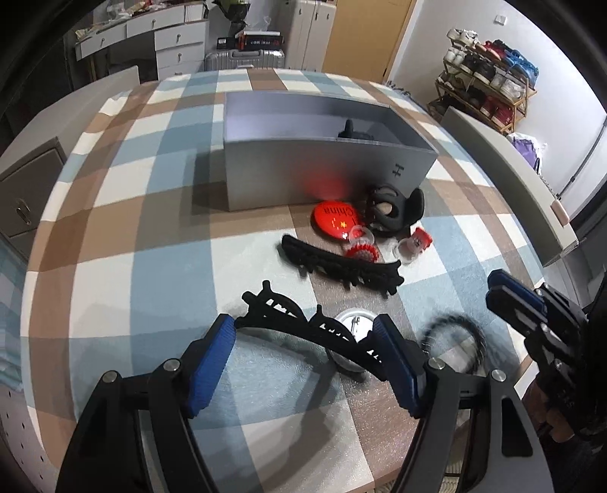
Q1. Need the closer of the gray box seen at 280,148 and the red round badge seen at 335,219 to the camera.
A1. gray box

